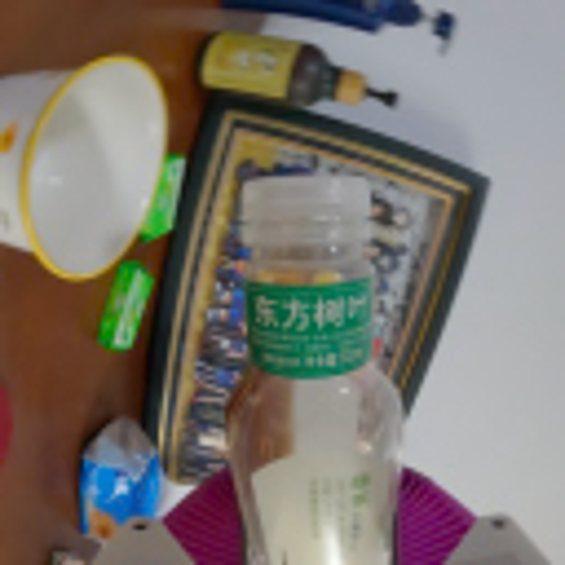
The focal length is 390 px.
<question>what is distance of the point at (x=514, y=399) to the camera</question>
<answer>50.1 cm.</answer>
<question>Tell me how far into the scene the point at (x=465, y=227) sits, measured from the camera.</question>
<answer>41.4 cm.</answer>
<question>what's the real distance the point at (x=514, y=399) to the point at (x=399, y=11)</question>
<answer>55.4 cm.</answer>
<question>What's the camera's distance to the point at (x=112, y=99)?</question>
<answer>15.8 cm.</answer>
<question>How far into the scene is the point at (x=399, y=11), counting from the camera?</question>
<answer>29.3 cm.</answer>
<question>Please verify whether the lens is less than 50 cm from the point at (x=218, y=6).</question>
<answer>Yes.</answer>
